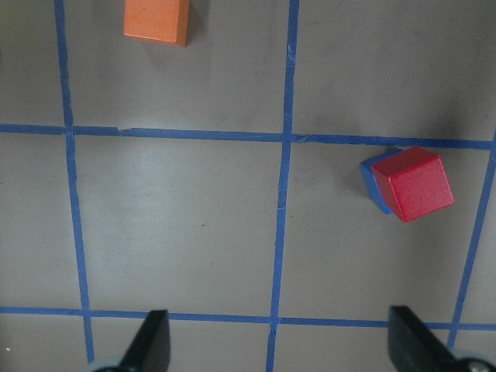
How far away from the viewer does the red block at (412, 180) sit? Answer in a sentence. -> The camera is 31.8 centimeters from the red block at (412, 180).
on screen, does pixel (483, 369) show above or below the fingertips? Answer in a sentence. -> In the picture, pixel (483, 369) is below the fingertips.
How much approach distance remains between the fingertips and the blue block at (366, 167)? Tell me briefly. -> About 23.9 centimeters.
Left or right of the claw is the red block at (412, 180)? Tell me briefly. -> Right.
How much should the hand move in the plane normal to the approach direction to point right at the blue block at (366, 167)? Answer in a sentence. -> To center the blue block at (366, 167) on the tool axis, the gripper moves 11.3 centimeters to the right and 5.5 centimeters up.
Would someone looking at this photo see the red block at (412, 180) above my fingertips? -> Yes.
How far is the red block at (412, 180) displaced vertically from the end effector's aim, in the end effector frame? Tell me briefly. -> A correction of 4.7 centimeters up.
